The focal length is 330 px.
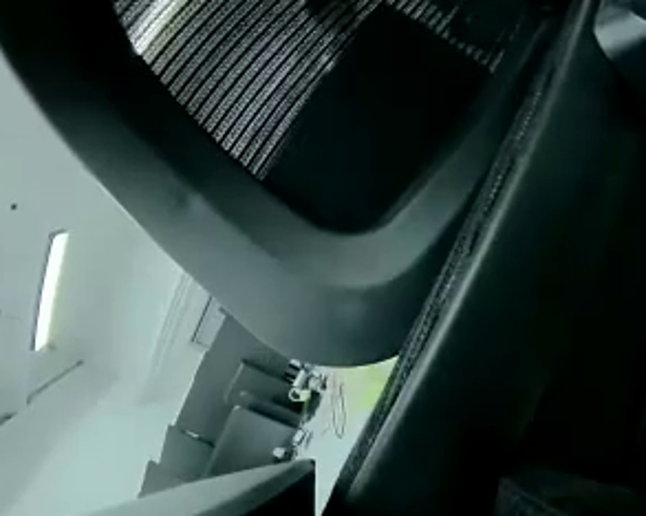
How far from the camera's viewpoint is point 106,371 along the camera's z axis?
3.837 m

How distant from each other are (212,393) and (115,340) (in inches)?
129.50

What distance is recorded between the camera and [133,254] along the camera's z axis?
3.394 meters

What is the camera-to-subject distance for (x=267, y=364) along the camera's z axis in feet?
4.102

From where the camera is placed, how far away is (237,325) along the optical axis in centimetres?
124.2

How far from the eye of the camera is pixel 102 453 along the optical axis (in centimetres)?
280.3

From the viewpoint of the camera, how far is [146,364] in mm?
3819

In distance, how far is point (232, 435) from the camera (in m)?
1.040

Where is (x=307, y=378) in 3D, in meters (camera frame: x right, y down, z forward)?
(-0.064, 0.420, 1.131)

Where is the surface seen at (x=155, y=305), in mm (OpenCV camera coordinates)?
(-1860, 478, 3594)

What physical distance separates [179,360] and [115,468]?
141.3 cm

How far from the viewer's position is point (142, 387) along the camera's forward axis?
386.5cm

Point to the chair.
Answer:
(265,40)

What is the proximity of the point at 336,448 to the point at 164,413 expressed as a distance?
3857 millimetres
